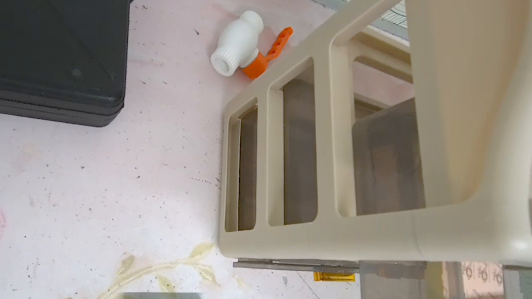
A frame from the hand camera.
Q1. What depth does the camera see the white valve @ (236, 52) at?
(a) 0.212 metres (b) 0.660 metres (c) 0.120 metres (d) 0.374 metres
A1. (d) 0.374 metres

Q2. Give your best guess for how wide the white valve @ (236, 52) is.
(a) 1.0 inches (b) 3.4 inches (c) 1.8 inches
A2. (c) 1.8 inches

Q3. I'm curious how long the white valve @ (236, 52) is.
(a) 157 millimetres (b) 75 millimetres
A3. (b) 75 millimetres

